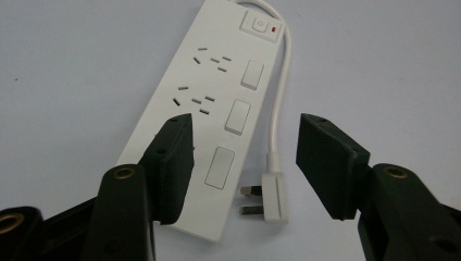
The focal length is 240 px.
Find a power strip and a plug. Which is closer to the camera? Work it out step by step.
Power strip: pixel (213, 84), depth ≈ 19.8 cm
Plug: pixel (271, 189), depth ≈ 16.6 cm
Depths: 16.6 < 19.8
Closer to the camera: plug
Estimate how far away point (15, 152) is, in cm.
17.6
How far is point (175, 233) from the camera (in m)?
0.175
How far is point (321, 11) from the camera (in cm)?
29.0
